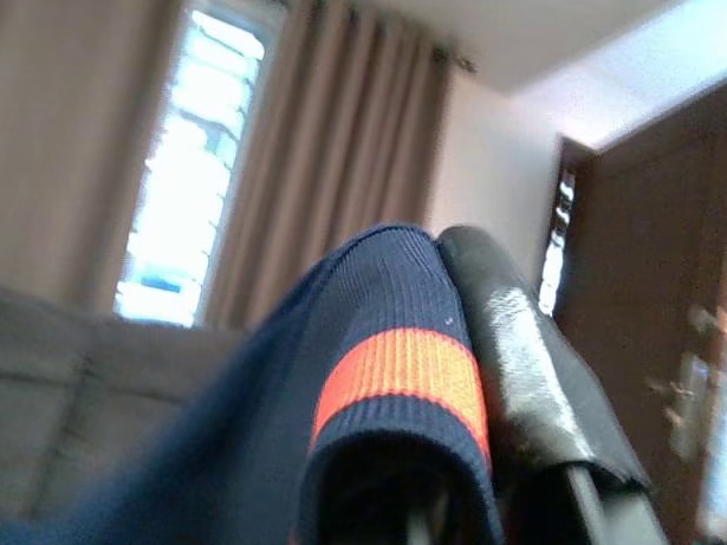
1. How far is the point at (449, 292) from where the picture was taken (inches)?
It's roughly 2.8in from the lens.
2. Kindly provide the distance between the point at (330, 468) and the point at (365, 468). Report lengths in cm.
~0.5cm
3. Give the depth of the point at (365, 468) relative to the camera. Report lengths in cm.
I'd say 6.9cm.
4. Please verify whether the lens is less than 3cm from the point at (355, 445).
no
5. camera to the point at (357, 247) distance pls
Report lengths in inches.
Somewhere near 3.8in.
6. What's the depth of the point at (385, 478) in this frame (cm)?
Depth: 6.9cm.
